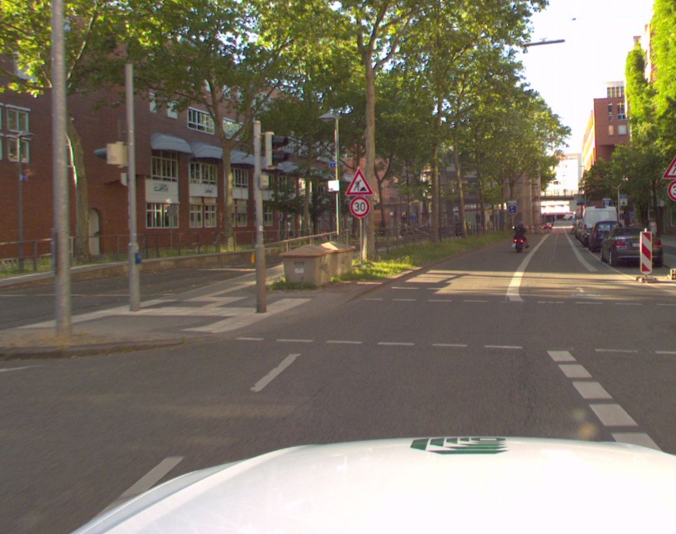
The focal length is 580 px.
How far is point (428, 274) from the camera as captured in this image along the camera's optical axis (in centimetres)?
1740

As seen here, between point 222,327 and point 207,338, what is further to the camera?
point 222,327

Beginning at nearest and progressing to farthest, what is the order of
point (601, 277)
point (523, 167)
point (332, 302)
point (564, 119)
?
point (332, 302) < point (601, 277) < point (564, 119) < point (523, 167)

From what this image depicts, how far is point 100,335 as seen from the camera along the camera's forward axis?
28.4 feet

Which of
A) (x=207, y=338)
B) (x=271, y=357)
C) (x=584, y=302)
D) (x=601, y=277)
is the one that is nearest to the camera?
(x=271, y=357)

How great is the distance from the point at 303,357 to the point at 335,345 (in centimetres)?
59

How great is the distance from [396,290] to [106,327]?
6.17 meters

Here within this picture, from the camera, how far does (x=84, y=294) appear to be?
51.3ft

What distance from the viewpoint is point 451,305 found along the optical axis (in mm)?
10549

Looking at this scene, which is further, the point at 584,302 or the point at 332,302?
the point at 332,302

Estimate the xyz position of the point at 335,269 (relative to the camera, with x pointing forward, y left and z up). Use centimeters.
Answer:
(1508, -8, -6)

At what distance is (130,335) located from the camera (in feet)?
28.4

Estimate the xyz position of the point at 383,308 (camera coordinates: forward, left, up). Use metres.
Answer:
(10.58, -0.90, -0.73)

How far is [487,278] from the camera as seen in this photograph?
15.7 meters

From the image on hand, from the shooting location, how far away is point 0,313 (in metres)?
12.7

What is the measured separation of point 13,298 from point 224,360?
10.5m

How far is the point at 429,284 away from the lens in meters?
14.6

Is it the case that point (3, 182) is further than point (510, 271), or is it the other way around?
point (3, 182)

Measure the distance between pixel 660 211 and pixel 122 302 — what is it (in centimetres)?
5488

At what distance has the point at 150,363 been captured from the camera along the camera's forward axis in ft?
23.4

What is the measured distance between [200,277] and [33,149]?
25.8 m

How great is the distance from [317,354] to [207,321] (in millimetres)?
3235

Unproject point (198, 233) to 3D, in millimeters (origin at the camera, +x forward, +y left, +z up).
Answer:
(55301, 11767, 3113)
